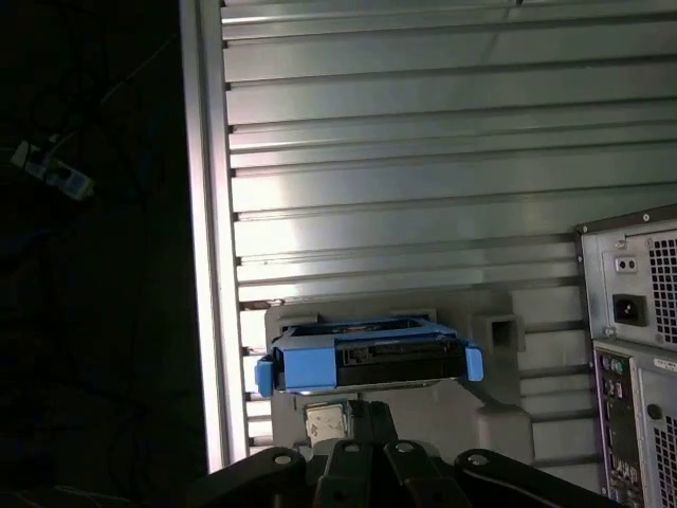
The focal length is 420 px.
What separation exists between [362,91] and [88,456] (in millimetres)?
1294

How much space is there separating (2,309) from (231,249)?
3.857 ft

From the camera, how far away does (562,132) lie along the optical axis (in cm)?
38.2

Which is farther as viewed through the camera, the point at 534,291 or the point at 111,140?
the point at 111,140

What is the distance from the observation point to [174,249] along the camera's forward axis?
1202mm

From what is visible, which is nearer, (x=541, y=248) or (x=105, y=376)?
(x=541, y=248)

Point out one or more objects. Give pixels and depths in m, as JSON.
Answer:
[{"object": "grey fixture", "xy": [497, 417], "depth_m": 0.227}]

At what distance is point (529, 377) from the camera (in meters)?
0.373

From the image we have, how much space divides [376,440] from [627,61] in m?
0.438

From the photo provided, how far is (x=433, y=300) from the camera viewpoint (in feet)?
1.214

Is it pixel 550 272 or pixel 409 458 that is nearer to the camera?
pixel 409 458

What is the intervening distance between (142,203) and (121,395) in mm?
550

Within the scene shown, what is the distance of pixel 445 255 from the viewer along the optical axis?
37.6cm

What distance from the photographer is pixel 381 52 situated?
38.2 centimetres

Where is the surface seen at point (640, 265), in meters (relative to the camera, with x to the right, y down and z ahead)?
(0.233, 0.004, 0.319)

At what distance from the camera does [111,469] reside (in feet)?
3.859

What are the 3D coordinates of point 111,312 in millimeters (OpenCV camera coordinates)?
(-648, 152, 1186)

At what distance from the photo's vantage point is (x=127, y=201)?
1.202 m
